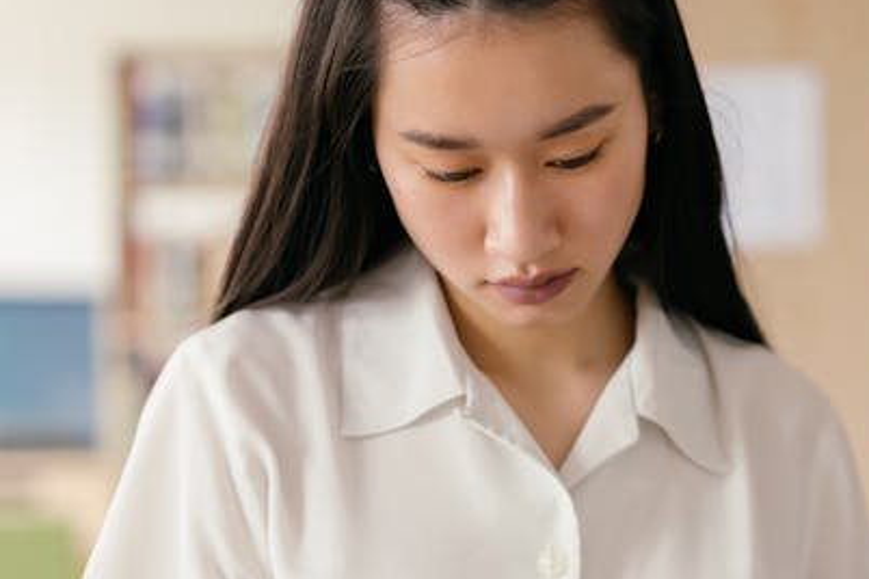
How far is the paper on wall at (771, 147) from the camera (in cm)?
419.8
